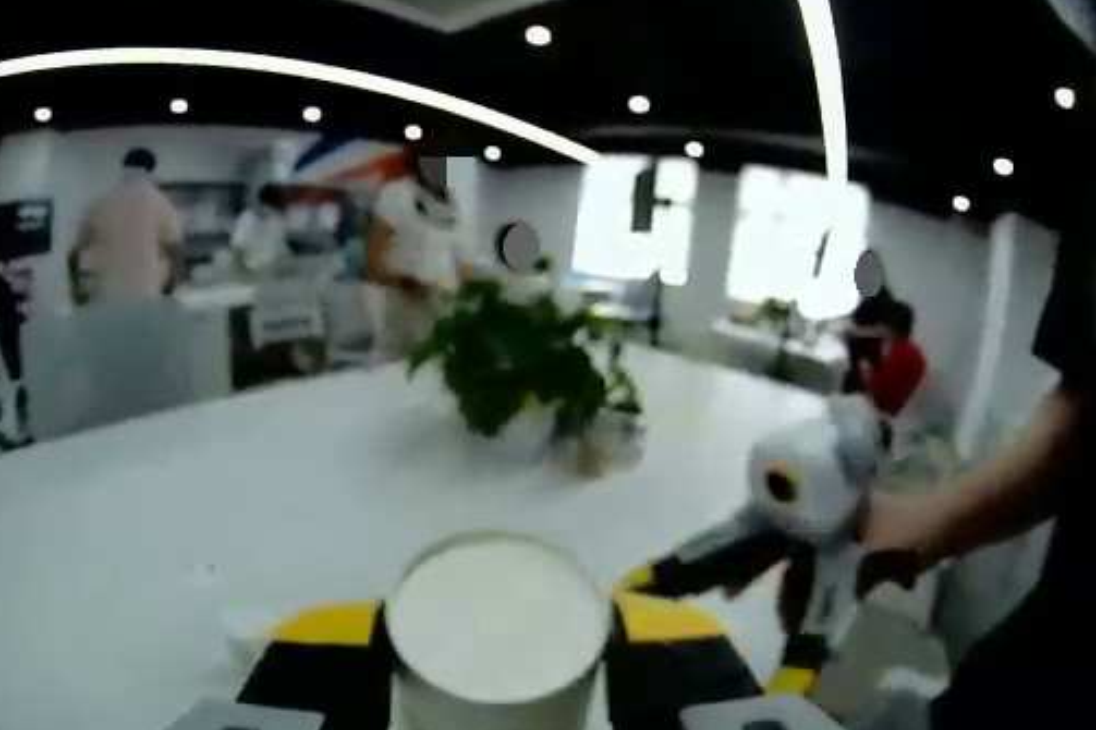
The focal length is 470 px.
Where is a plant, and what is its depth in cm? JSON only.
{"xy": [508, 351], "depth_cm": 71.4}
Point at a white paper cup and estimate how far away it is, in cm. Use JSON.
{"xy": [497, 624], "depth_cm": 9.4}
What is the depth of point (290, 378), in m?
2.822
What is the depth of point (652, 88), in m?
3.461
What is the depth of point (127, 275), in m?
1.687
